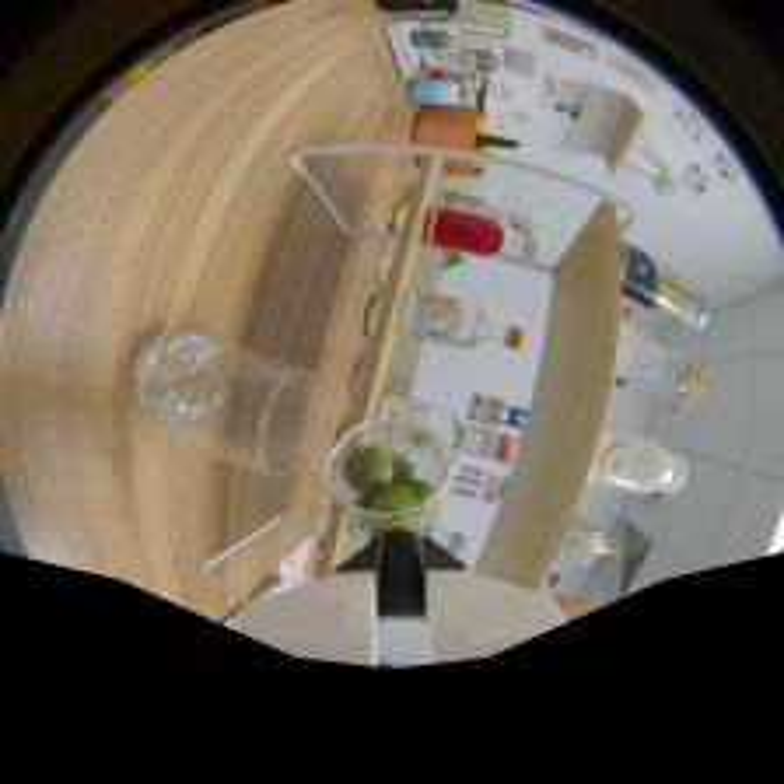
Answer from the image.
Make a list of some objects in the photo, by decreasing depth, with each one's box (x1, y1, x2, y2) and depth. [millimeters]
- red bottle: [424, 206, 504, 256], 229 mm
- clear glass bottle: [399, 290, 525, 350], 224 mm
- clear glass bottle: [556, 518, 623, 564], 204 mm
- clear drinking glass: [133, 332, 318, 476], 135 mm

